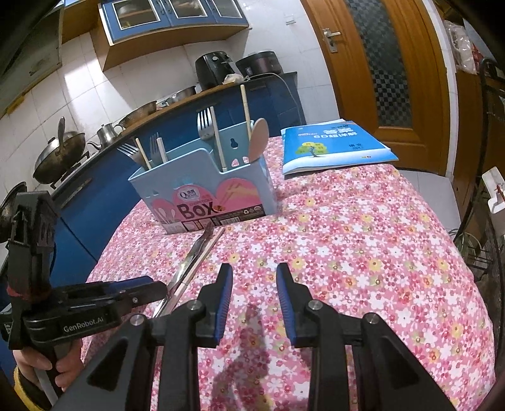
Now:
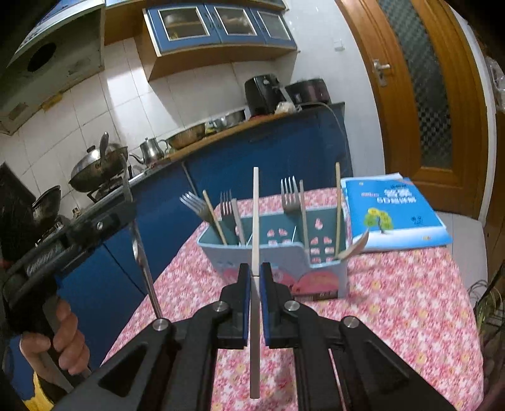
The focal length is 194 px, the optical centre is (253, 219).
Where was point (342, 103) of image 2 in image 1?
[295, 73]
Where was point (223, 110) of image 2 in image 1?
[175, 90]
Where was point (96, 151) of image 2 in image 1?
[56, 140]
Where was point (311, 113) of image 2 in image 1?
[260, 82]
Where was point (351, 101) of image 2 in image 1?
[303, 70]
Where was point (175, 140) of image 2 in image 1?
[127, 120]
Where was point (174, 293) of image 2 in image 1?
[121, 247]
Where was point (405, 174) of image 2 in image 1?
hidden
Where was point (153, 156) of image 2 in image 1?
[109, 140]
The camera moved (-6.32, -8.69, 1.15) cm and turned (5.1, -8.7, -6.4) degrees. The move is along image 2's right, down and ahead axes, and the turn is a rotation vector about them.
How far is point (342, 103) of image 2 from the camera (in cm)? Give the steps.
Same point in image 1: (295, 73)
Lens distortion: too large to triangulate
Depth ≈ 115.7 cm
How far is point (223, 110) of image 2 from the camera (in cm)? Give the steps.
Same point in image 1: (175, 90)
Lens distortion: too large to triangulate
Depth ≈ 118.2 cm
